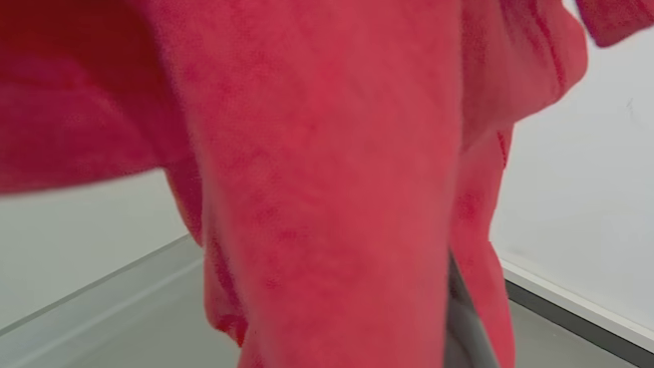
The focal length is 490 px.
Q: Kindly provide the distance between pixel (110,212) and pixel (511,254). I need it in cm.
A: ~61.6 centimeters
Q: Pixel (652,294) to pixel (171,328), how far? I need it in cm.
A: About 71.5 centimeters, straight-line.
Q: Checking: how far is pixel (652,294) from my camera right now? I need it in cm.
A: 60.3 centimeters from the camera.
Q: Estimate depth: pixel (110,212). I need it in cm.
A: Depth: 74.5 centimeters.
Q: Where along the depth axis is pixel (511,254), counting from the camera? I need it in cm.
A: The camera is 78.0 centimeters from pixel (511,254).
